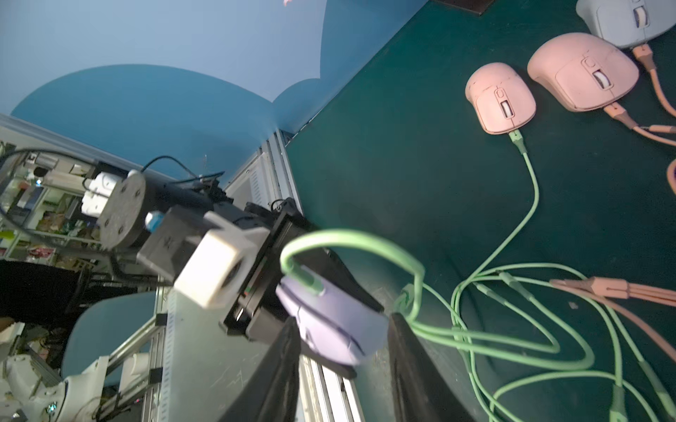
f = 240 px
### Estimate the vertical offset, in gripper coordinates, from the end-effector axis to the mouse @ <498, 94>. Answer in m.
Up by 0.064 metres.

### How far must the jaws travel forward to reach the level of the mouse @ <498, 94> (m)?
0.261 metres.

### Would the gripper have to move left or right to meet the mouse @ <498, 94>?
Right.

